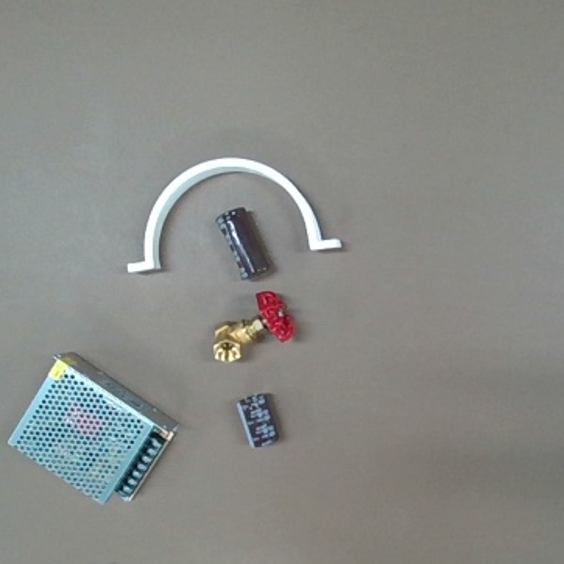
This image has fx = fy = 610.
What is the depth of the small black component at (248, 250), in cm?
54.9
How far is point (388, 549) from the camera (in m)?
0.616
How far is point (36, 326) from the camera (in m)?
0.595
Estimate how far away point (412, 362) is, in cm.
58.9
